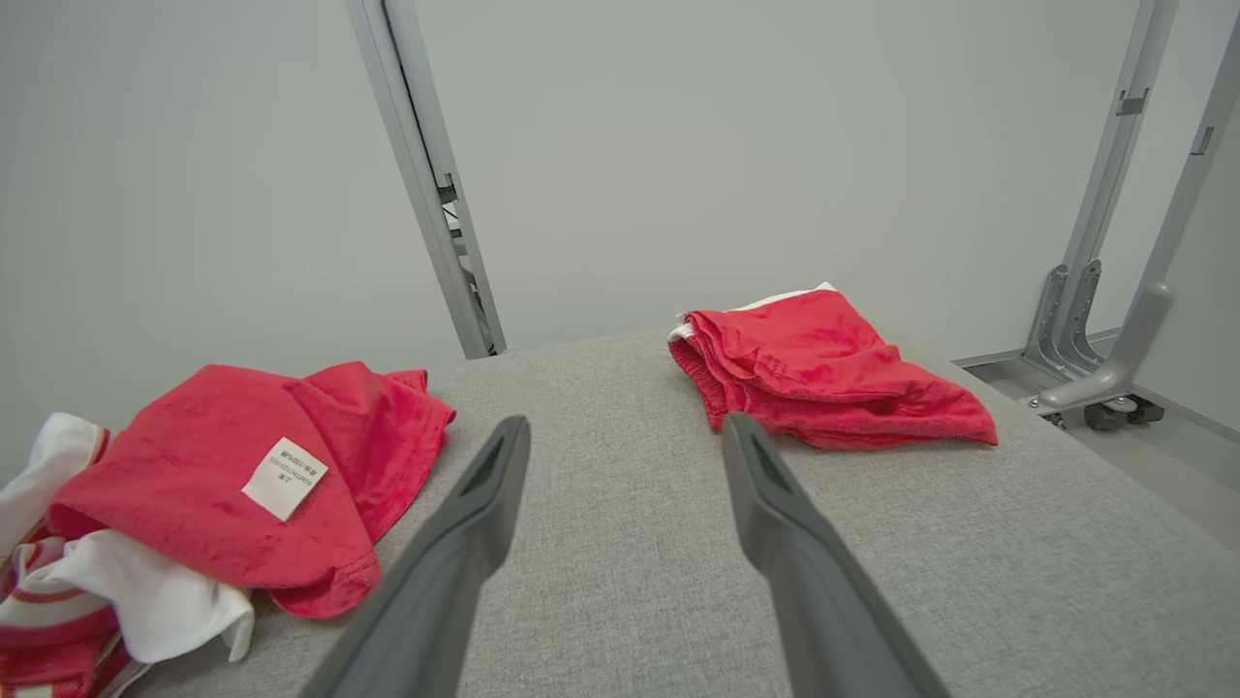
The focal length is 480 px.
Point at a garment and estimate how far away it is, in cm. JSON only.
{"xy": [161, 492], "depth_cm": 19.9}
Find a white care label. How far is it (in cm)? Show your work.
Location: (286, 476)
Opposite edges: (261, 461), (306, 495)
Size in pixels = √((306 - 261)² + (495 - 461)²) = 56 px
Physical size ≈ 2.7 cm
Distance = focal length · physical size / size in pixels = 480 · 2.7 / 56 = 23.1 cm
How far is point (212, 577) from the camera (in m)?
0.196
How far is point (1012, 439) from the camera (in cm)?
26.3
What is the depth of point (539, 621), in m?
0.196
